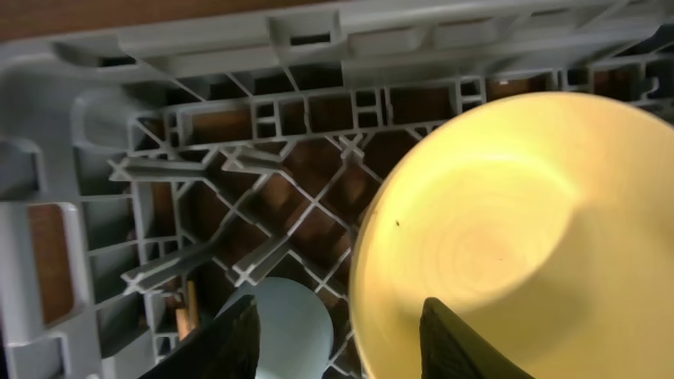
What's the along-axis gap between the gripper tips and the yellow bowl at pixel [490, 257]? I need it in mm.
Approx. 54 mm.
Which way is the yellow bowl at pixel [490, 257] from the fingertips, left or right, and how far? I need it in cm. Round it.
Estimate: 7 cm right.
